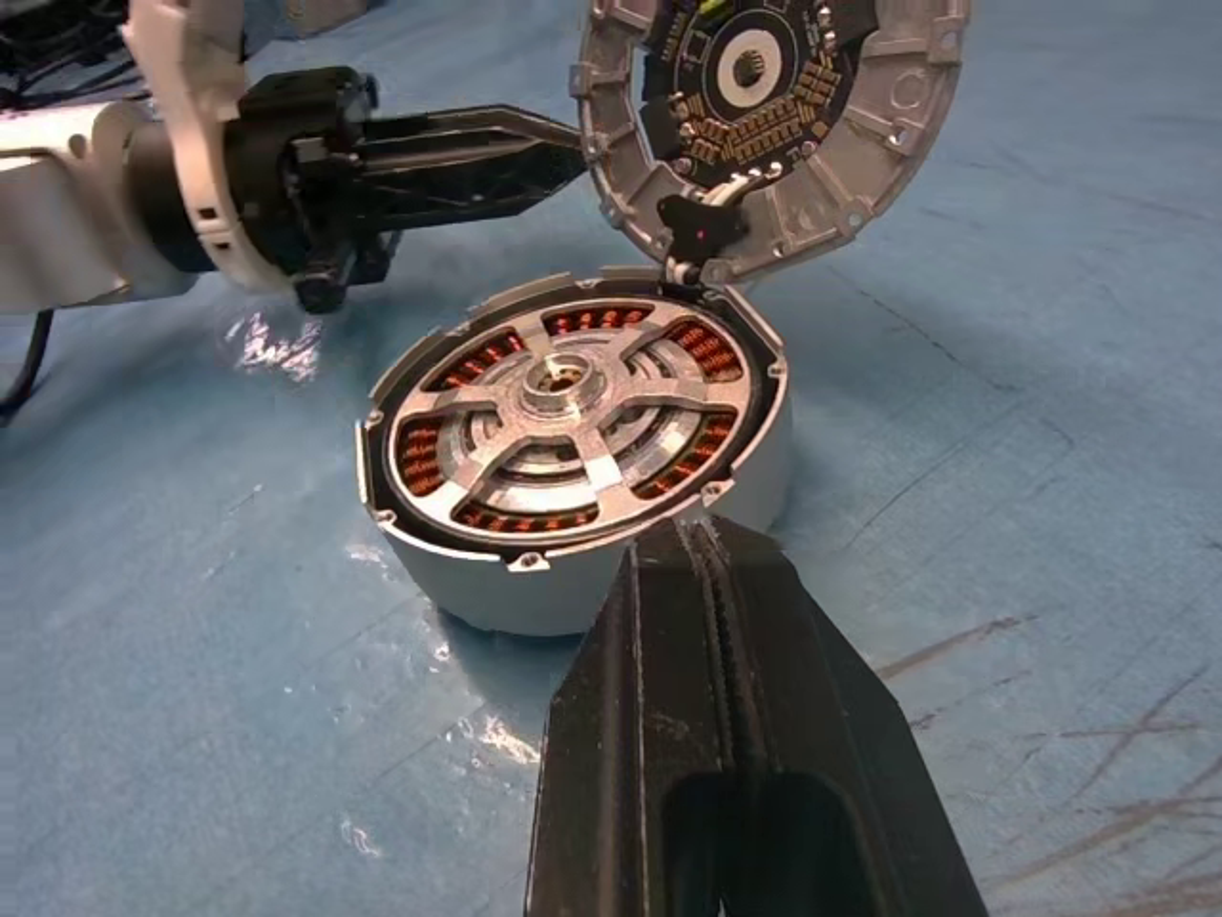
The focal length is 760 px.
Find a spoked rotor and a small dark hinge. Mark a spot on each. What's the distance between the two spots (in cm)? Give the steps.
Spoked rotor: at (568, 432), depth ≈ 16.0 cm
Small dark hinge: at (695, 226), depth ≈ 17.5 cm
Difference in the image plane ≈ 5.7 cm
Depth difference = 17.5 − 16.0 = 1.5 cm
Distance = √(difference in the image plane² + depth difference²) = √(5.7² + 1.5²) = 5.9 cm
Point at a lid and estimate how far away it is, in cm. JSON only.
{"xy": [776, 119], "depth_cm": 16.3}
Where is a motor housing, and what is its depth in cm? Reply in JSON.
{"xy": [571, 574], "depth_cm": 13.3}
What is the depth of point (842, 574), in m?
0.15
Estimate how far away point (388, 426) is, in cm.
17.7
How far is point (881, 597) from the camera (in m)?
0.15
